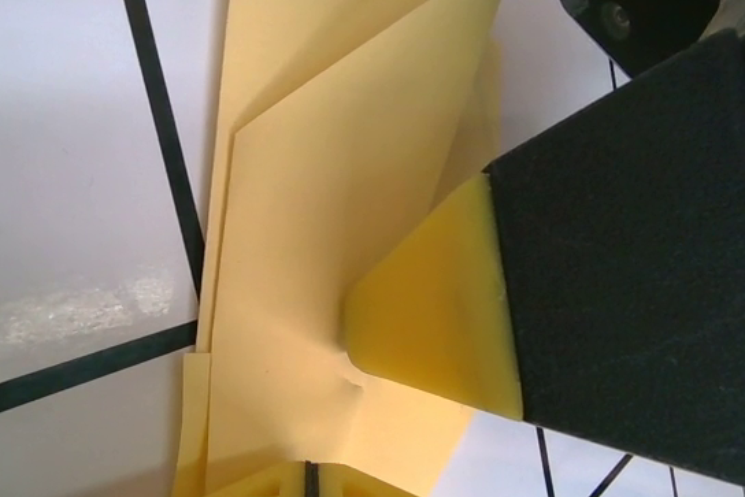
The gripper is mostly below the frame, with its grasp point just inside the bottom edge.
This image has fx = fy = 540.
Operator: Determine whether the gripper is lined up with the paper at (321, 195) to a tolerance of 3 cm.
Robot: no
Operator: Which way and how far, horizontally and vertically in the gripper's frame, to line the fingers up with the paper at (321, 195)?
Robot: Shift 0.1 in to the right and 1.6 in up.
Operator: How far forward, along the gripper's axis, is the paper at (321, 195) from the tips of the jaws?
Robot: That'd be 1.7 in.
